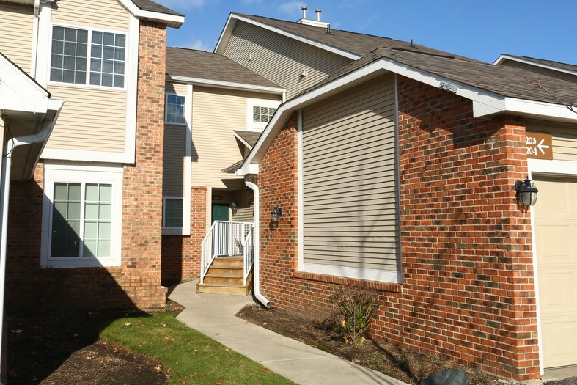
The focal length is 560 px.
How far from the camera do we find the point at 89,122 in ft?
38.9

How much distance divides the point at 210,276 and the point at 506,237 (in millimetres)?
8904

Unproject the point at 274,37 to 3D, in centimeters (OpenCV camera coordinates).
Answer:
(-49, -543, 1917)

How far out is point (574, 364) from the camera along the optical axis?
24.8 ft

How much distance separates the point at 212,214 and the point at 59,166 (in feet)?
24.3

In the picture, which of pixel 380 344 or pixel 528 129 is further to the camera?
pixel 380 344

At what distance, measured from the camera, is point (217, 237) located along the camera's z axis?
610 inches

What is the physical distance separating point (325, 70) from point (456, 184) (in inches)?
389

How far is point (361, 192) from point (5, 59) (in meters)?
6.04

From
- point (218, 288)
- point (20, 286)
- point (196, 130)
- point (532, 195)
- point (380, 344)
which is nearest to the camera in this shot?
point (532, 195)

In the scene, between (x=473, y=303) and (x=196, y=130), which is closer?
(x=473, y=303)

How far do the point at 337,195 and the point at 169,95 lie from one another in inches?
338

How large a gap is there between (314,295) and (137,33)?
7.04 m

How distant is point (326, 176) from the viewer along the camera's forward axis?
10575mm

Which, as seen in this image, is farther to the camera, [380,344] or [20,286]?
[20,286]

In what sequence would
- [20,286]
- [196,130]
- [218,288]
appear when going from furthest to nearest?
[196,130]
[218,288]
[20,286]

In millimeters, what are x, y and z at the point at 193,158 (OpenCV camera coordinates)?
(-2954, -1052, 17137)

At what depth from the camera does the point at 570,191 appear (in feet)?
25.5

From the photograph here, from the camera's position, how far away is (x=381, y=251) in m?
9.14

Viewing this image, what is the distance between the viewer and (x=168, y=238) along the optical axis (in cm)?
1641

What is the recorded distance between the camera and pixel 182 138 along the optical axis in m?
16.9

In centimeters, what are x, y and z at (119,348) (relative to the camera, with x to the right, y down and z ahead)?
(-259, 238, 844)

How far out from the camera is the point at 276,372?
725cm
